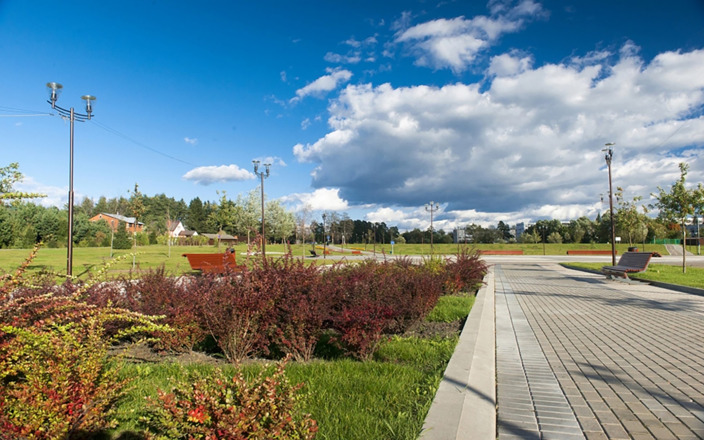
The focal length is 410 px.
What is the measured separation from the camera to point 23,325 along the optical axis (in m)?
2.76

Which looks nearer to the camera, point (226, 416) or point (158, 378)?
point (226, 416)

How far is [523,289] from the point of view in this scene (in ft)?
41.7

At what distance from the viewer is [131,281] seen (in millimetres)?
6152

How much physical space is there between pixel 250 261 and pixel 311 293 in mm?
1328

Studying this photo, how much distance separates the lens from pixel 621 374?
4.20m

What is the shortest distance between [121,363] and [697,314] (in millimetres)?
9621

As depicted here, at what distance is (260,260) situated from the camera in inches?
212

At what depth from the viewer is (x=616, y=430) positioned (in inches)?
115

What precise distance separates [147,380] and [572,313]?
7687 mm

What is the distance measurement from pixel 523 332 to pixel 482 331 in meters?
1.01

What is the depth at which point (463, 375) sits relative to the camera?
378 centimetres

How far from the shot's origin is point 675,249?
55.0 metres

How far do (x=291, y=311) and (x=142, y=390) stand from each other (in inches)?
62.3

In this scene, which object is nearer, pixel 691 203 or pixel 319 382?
pixel 319 382

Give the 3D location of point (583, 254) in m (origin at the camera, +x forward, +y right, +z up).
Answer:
(47.03, 26.66, -3.97)

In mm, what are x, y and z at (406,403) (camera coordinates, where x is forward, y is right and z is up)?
(3170, 425, -1426)

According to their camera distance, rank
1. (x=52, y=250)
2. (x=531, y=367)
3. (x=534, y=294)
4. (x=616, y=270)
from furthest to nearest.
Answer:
(x=52, y=250) → (x=616, y=270) → (x=534, y=294) → (x=531, y=367)

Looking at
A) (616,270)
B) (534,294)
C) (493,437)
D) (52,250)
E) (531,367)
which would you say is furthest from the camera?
(52,250)

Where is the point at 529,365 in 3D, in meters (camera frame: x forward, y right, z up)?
(4.63, 2.01, -1.65)

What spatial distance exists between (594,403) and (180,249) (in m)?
42.3

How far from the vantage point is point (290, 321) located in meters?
4.54

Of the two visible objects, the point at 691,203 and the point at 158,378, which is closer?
the point at 158,378
